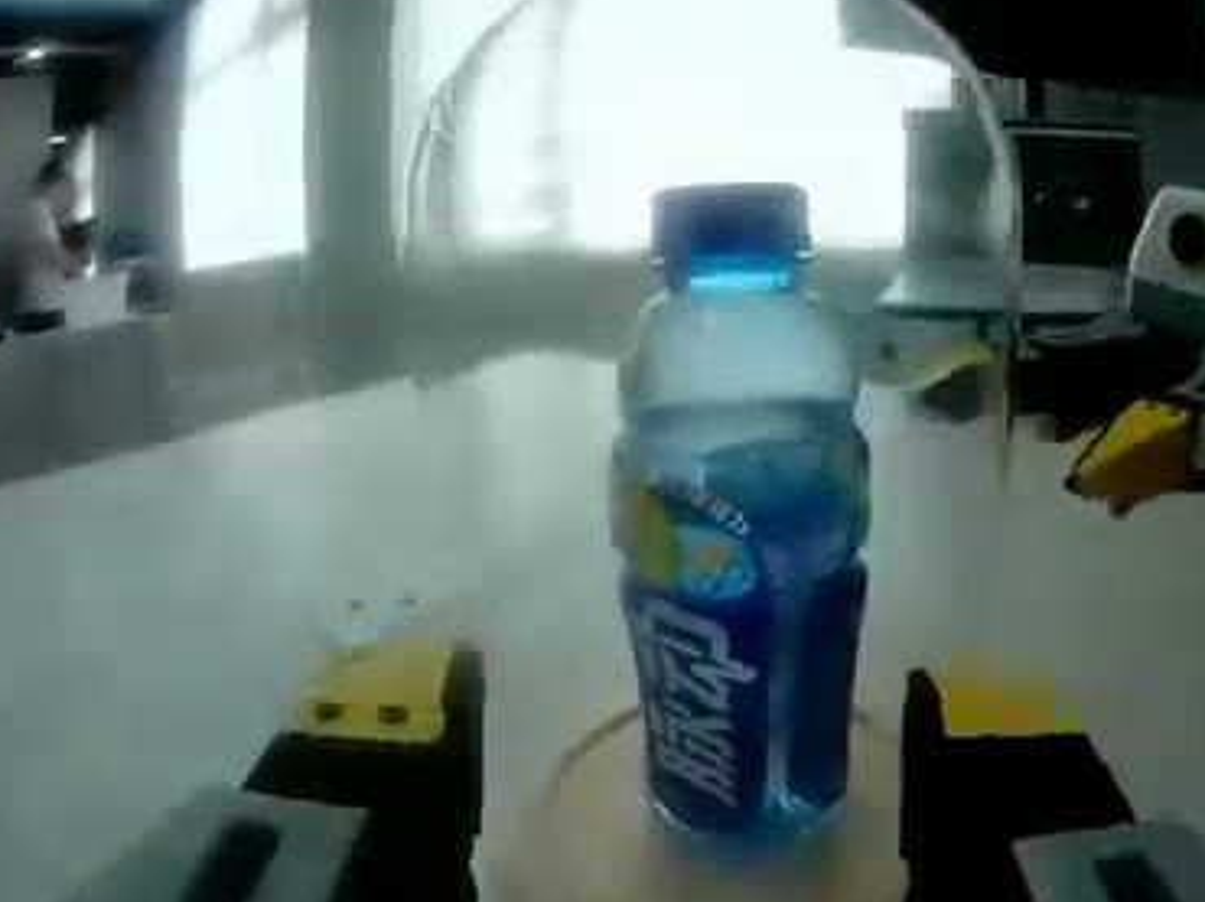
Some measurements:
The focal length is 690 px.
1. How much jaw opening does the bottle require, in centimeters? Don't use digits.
six centimetres
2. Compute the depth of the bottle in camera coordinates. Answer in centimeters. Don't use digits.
sixteen centimetres
